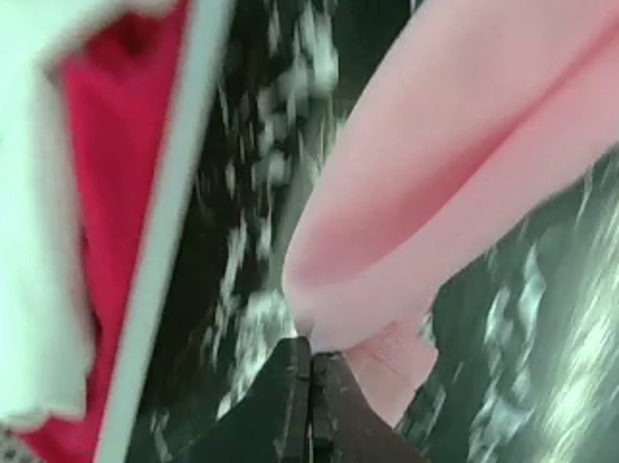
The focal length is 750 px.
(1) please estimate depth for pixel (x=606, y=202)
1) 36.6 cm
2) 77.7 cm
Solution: 1
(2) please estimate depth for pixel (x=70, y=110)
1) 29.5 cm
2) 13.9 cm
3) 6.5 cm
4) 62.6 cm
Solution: 1
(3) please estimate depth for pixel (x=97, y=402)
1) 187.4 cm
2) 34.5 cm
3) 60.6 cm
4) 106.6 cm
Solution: 2
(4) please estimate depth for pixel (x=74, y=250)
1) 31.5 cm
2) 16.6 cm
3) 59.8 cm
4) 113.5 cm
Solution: 1
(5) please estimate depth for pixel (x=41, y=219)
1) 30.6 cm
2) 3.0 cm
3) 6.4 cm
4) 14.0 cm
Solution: 1
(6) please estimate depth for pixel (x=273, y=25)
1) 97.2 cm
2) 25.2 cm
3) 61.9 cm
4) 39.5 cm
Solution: 4
